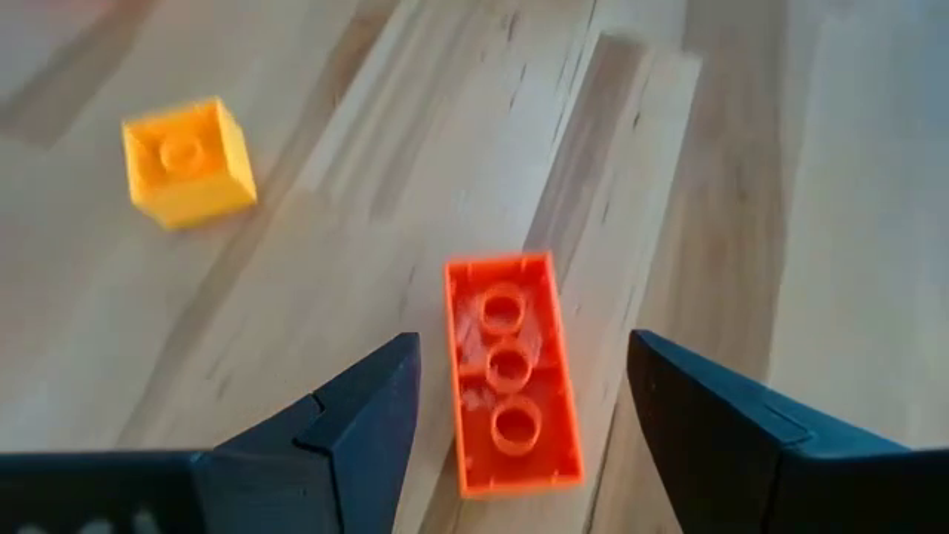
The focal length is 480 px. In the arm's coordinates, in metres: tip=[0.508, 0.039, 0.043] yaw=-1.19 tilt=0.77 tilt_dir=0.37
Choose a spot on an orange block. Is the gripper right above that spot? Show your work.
Orange block: at (515, 414)
Going straight down, the gripper lands at: (517, 375)
Gap right in the picture: about -0.001 m
Gap up in the picture: about -0.010 m
Picture right, in the arm's axes = (cos(yaw), sin(yaw)) = (cos(-1.19), sin(-1.19)) = (0.372, -0.928)
Picture up, in the arm's axes = (-sin(yaw), cos(yaw)) = (0.928, 0.372)
Move = gap right * picture right + gap up * picture up = -0.001 * (0.372, -0.928) + (-0.010) * (0.928, 0.372) = (-0.010, -0.003) m
Goal = tip + move = (0.508, 0.039) + (-0.010, -0.003) = (0.498, 0.036) m
Length of the move = sqrt((-0.010)^2 + (-0.003)^2) = 0.010 m
Lined up (within 0.02 m)? 0.010 < 0.02, so yes
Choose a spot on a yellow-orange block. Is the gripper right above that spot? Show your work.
Yellow-orange block: at (186, 150)
Going straight down, the gripper lands at: (517, 375)
Gap right in the picture: about -0.108 m
Gap up in the picture: about 0.072 m
Picture right, in the arm's axes = (cos(yaw), sin(yaw)) = (cos(-1.19), sin(-1.19)) = (0.372, -0.928)
Picture up, in the arm's axes = (-sin(yaw), cos(yaw)) = (0.928, 0.372)
Move = gap right * picture right + gap up * picture up = -0.108 * (0.372, -0.928) + 0.072 * (0.928, 0.372) = (0.027, 0.127) m
Goal = tip + move = (0.508, 0.039) + (0.027, 0.127) = (0.535, 0.166) m
Length of the move = sqrt(0.027^2 + 0.127^2) = 0.130 m
Lined up (within 0.02 m)? 0.130 >= 0.02, so no
